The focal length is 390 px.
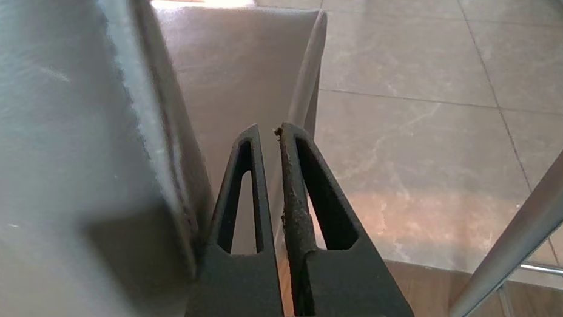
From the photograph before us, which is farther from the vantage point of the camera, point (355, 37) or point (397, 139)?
point (355, 37)

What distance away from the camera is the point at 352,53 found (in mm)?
1547

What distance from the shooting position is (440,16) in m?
1.767

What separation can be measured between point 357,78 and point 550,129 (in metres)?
0.600

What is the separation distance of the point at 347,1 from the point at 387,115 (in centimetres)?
85.9

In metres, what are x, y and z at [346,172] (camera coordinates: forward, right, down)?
(1.101, 0.179, 0.037)

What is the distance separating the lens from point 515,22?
5.700 ft

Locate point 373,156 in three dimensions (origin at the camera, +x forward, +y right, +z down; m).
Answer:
(1.147, 0.262, -0.007)

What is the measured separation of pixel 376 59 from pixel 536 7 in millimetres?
895

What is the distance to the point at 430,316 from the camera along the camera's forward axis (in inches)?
32.57

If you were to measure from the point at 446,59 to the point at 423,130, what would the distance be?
451 millimetres

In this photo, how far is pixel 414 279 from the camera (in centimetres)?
88.4

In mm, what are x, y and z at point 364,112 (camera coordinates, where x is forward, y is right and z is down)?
(1287, 266, -148)

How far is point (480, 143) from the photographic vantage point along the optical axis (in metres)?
1.192

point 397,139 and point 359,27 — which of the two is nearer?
point 397,139

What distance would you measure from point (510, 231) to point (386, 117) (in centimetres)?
68.5

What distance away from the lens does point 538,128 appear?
1.244 m

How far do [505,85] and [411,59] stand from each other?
324 mm

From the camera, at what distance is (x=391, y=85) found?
139.4cm

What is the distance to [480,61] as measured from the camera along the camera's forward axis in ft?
4.968

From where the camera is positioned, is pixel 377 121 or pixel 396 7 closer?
pixel 377 121
